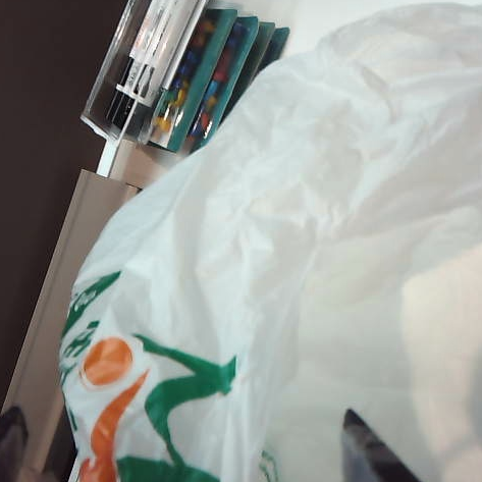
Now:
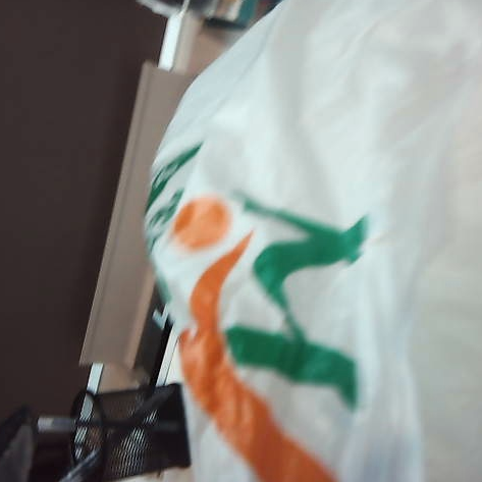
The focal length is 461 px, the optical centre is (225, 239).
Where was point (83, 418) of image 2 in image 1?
out of view
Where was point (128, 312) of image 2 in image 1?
[43, 412]
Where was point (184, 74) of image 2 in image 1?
[120, 181]
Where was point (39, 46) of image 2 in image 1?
out of view
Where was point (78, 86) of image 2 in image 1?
[15, 187]
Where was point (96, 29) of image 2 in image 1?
[38, 138]
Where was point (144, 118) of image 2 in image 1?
[77, 220]
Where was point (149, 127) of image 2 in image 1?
[81, 229]
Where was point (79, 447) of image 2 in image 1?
out of view
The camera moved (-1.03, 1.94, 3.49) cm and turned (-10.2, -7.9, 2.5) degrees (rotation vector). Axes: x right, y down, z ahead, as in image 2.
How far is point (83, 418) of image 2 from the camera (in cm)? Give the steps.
In image 1: out of view, so can't triangulate
Estimated depth ~ 45.1 cm
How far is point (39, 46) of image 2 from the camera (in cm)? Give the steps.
In image 1: out of view, so can't triangulate
Estimated depth ~ 44.6 cm
